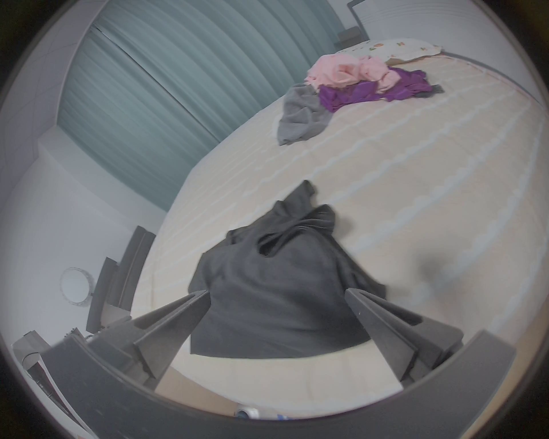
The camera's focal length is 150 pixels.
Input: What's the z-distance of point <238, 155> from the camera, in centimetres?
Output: 59.4
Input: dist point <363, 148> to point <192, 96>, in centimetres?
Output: 164.8
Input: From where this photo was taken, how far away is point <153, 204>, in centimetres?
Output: 203.2
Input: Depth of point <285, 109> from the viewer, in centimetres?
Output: 33.1
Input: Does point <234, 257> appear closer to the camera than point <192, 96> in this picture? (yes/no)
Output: Yes.
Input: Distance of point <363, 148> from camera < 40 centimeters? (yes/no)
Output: Yes.
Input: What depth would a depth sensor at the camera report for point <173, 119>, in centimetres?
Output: 118.1
